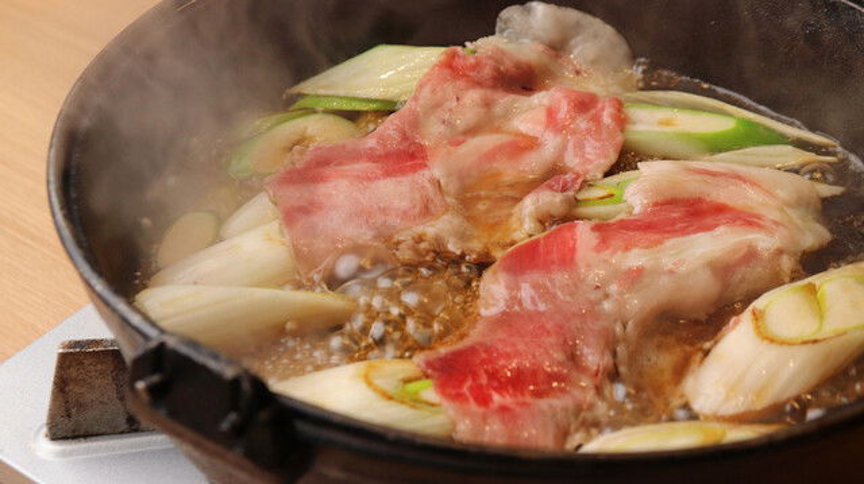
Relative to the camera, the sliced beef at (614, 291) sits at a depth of 0.346 m.
